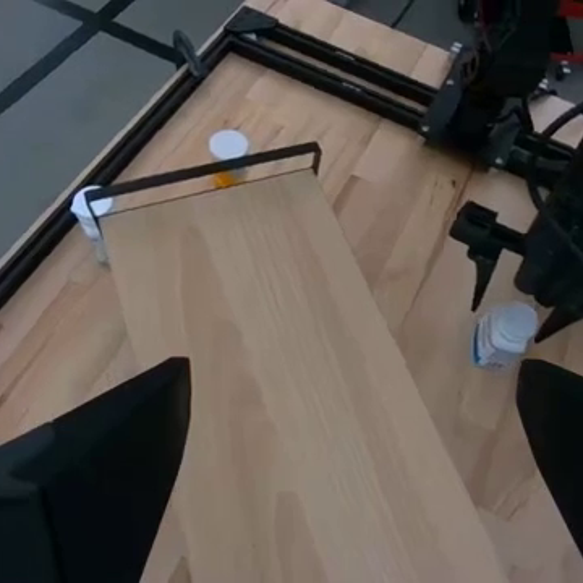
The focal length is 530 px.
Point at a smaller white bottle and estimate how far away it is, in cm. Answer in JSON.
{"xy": [506, 329], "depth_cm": 52.4}
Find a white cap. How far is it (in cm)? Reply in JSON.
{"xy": [229, 144], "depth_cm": 59.9}
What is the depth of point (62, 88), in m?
1.781
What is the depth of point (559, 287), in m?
0.413
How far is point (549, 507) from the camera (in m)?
0.521
